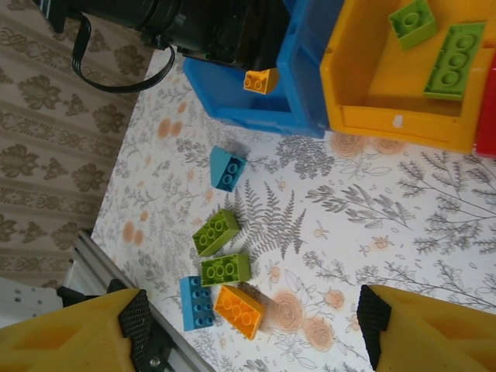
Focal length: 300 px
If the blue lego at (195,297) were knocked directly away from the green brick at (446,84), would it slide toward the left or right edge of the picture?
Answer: left
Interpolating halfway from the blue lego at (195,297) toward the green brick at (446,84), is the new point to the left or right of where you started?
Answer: right
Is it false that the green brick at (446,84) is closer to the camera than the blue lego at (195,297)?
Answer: no
